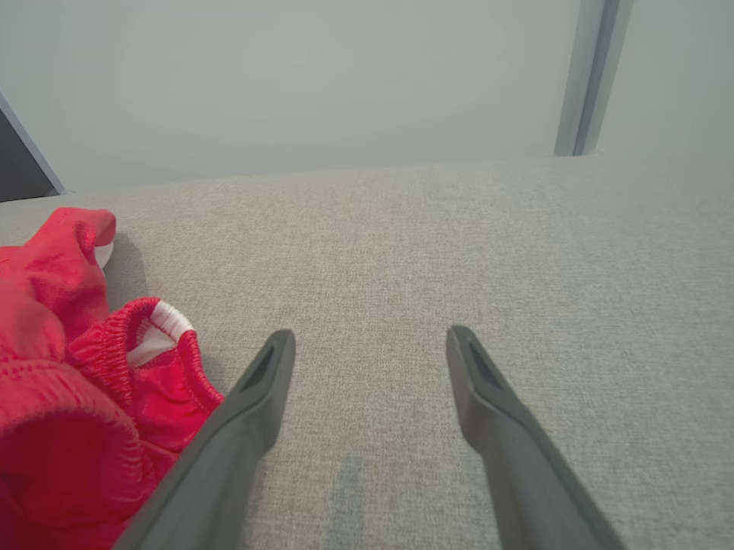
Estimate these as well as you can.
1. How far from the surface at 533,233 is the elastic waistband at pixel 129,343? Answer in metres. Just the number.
0.229
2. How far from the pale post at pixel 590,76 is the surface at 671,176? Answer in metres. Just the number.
0.342
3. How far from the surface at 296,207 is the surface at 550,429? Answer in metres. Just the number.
0.237
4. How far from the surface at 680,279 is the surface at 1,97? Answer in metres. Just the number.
0.999
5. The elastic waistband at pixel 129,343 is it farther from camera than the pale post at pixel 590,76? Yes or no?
no
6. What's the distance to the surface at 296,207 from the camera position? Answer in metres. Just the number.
0.306
